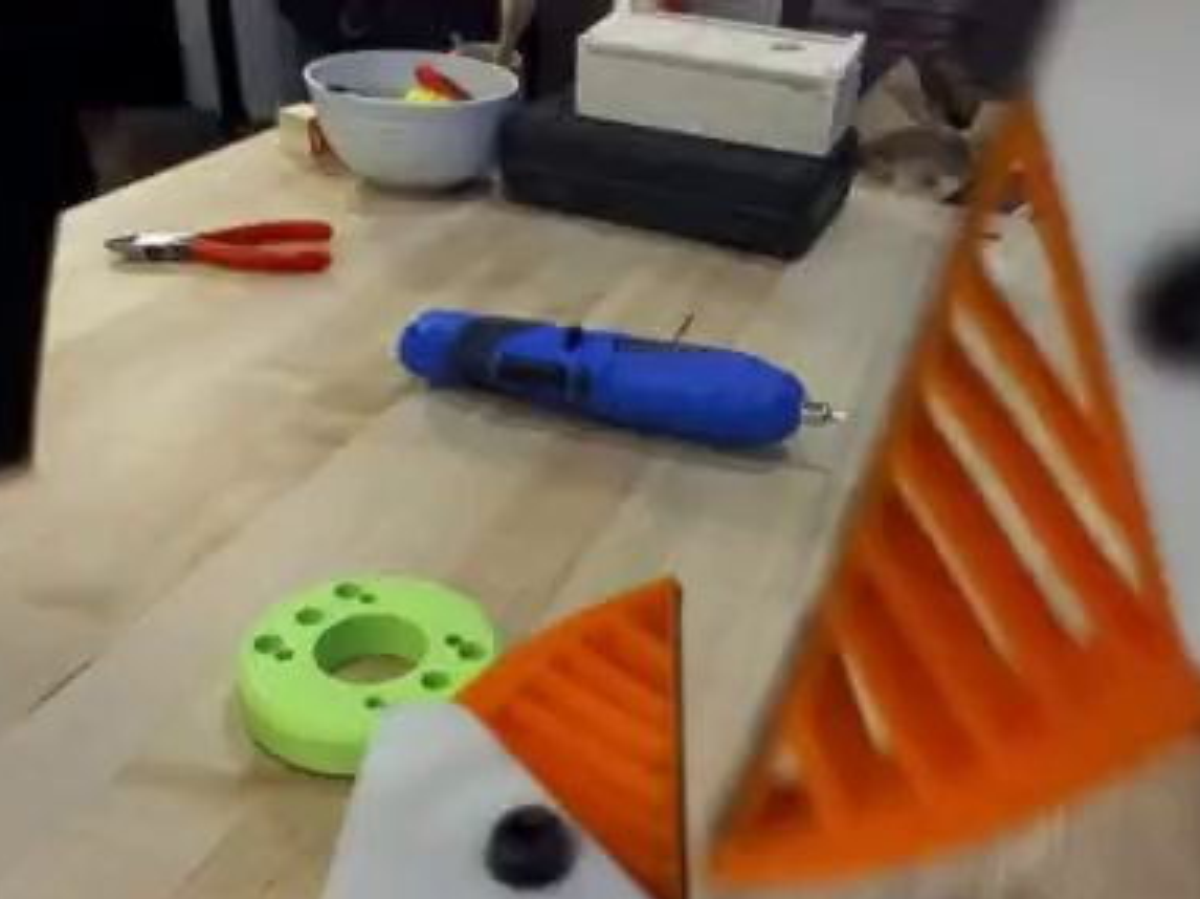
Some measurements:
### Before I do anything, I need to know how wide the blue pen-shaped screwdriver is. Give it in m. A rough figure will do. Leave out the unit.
0.04

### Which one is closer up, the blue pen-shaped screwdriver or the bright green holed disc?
bright green holed disc

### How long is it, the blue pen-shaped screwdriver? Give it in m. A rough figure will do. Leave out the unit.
0.23

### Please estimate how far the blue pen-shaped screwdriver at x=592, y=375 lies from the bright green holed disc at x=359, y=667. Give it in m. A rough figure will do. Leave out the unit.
0.21

